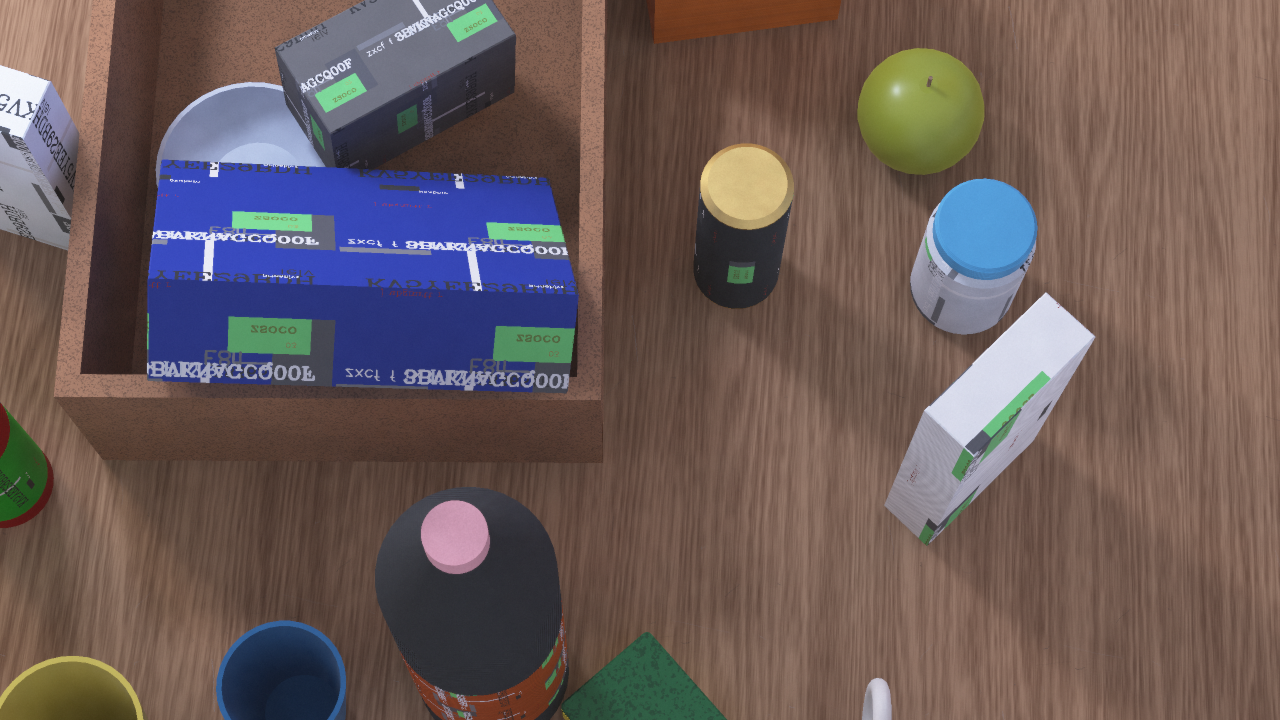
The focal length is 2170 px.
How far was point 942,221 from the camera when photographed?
1248 mm

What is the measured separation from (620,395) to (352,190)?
0.680 ft

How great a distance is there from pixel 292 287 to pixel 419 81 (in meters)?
0.183

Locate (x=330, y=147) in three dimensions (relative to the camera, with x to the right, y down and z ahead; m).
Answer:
(-0.181, -0.124, 1.272)

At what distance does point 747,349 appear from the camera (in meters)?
1.331

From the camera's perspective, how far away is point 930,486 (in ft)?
3.955

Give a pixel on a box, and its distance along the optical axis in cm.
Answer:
(986, 418), 112.4 cm

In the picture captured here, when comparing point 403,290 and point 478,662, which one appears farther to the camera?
point 403,290

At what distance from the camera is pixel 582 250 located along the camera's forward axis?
122.3cm

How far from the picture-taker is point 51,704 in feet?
3.905

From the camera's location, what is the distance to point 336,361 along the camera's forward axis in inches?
45.83

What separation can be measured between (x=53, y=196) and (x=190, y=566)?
230 mm

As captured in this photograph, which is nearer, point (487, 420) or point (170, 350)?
point (170, 350)

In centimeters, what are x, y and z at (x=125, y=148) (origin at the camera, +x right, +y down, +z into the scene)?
(-30.8, -12.7, 130.1)

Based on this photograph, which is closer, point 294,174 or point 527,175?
point 294,174

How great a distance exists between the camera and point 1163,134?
138.2cm

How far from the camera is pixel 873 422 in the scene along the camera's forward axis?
1.316 metres

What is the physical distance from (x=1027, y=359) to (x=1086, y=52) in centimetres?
34.2
